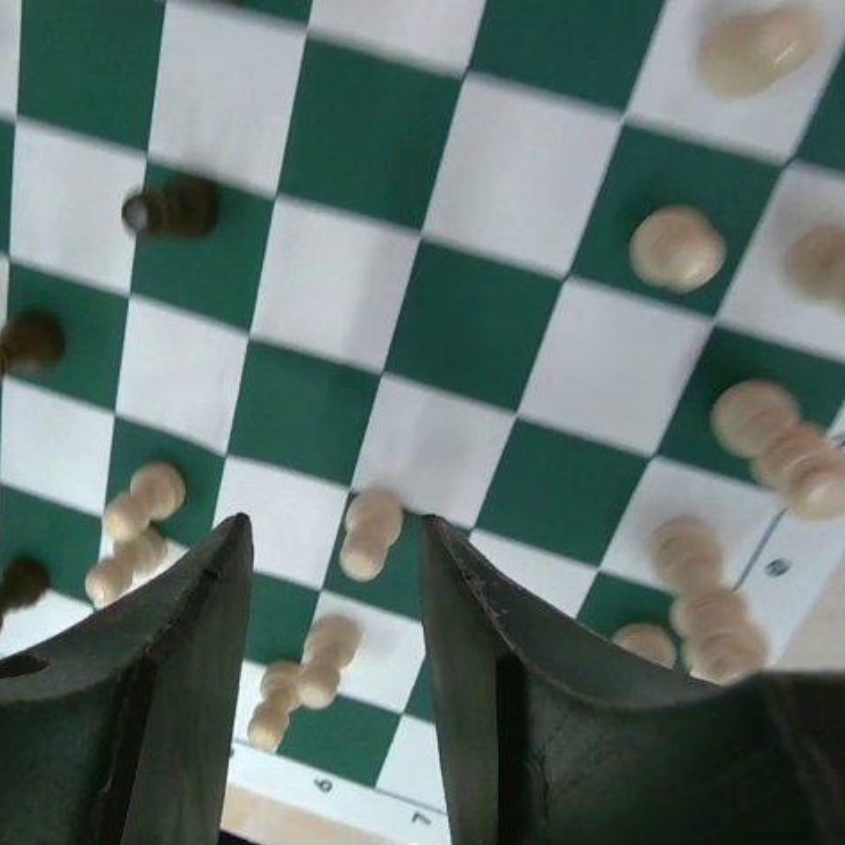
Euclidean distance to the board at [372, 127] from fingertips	9.5 cm
